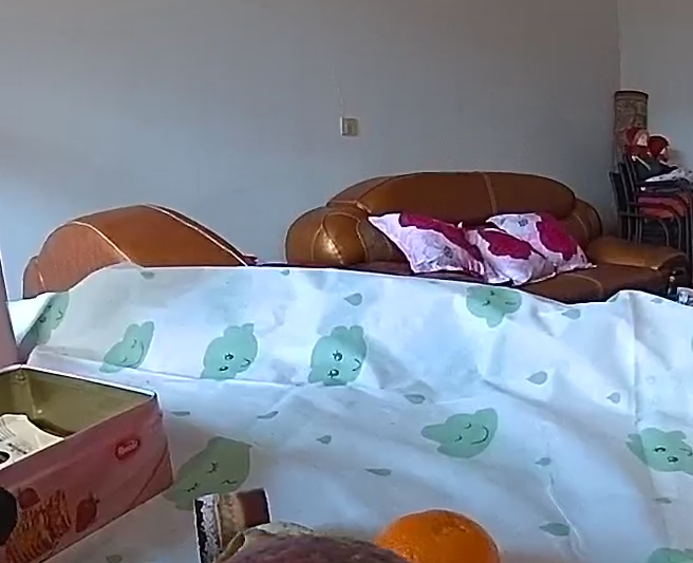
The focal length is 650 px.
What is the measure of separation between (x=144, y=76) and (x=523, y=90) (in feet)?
7.82

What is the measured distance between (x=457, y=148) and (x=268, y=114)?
1.19m

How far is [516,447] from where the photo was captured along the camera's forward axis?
35.2cm

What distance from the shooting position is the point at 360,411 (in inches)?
16.22

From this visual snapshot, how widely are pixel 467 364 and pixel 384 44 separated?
3.09m

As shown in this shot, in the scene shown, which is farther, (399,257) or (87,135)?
(399,257)

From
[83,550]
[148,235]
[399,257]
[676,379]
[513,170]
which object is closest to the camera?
[83,550]

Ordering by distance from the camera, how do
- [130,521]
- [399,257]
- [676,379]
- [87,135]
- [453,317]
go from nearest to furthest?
[130,521]
[676,379]
[453,317]
[87,135]
[399,257]

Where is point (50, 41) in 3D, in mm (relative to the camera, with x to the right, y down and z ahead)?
(-1149, -1017, 2298)

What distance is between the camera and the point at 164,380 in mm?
491

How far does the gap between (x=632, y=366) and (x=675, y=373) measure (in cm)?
3.2

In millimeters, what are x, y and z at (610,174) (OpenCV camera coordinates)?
(1909, -842, 4449)

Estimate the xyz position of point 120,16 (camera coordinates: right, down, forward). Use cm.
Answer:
(-90.8, -115.2, 245.7)

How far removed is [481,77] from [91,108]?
2.24 m

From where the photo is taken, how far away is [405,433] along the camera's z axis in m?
0.38

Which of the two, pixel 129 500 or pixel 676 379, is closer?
pixel 129 500

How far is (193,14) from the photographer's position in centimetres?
264.7

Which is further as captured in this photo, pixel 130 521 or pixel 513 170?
pixel 513 170

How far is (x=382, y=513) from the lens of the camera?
0.936 ft

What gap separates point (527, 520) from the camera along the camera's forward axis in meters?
0.28

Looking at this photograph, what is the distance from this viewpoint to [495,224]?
125.10 inches

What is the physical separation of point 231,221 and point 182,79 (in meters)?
0.67

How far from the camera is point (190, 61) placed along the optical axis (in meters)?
2.67
